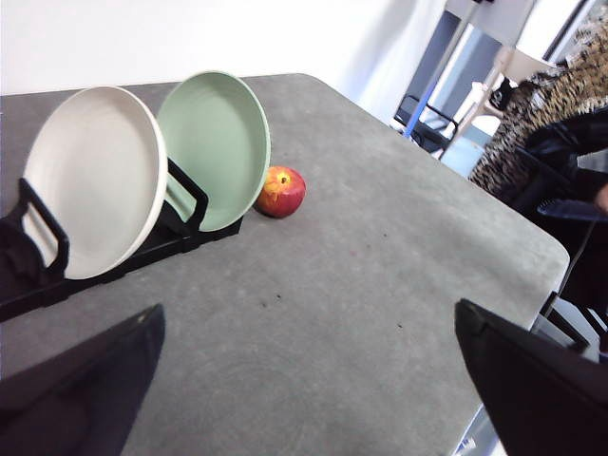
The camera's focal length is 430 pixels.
TCP approach offset of the rack seen at 32,285: 10.4 in
gripper lateral delta to the rack seen at 32,285: left 10.8 in
